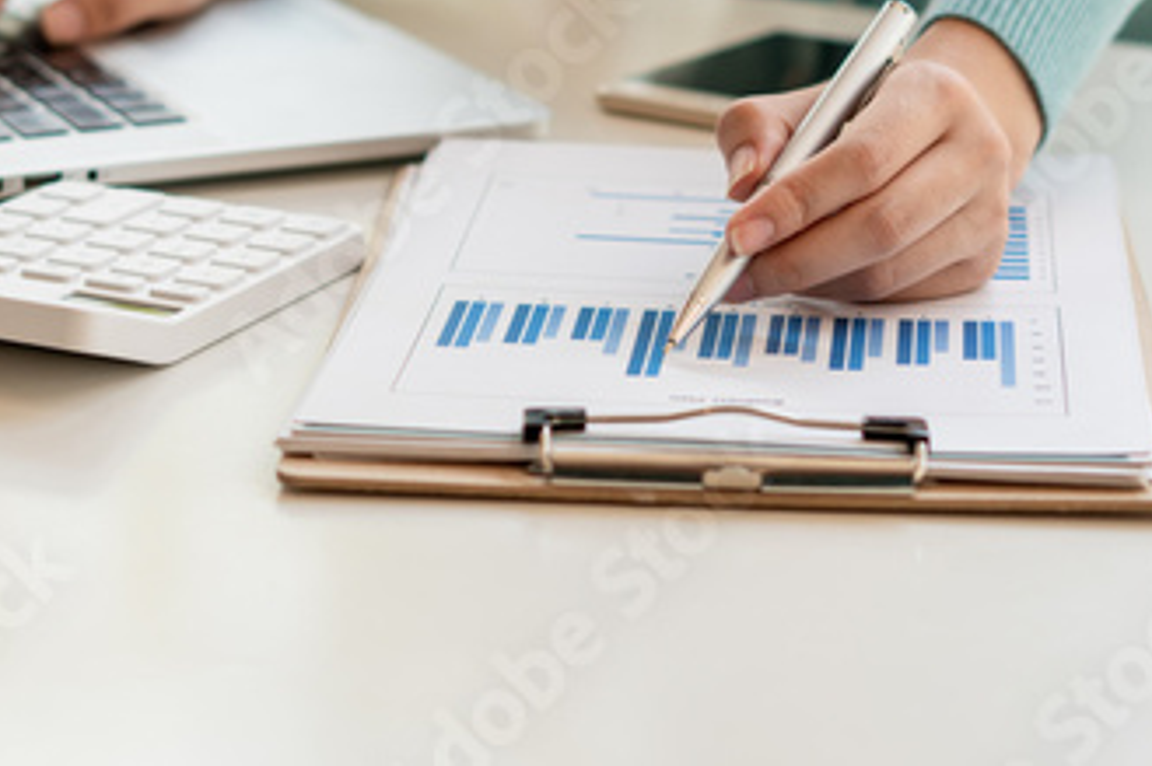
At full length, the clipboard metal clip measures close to 100 mm.
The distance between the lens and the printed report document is 885 mm.
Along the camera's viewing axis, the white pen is 869 mm out.
